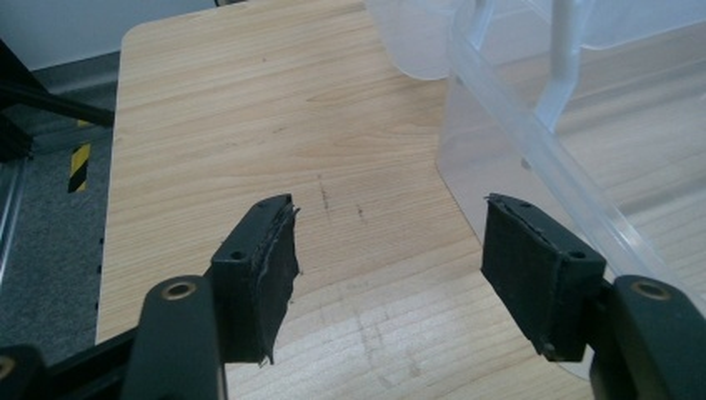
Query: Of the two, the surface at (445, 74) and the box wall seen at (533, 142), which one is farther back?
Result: Out of the surface at (445, 74) and the box wall seen at (533, 142), the one further from the camera is the surface at (445, 74).
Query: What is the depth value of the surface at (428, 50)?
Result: The surface at (428, 50) is at a depth of 0.301 metres.
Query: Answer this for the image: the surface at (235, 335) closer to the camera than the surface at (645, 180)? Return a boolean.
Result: True
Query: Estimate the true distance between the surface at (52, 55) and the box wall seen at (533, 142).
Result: The direct distance between the surface at (52, 55) and the box wall seen at (533, 142) works out to 1.588 metres.
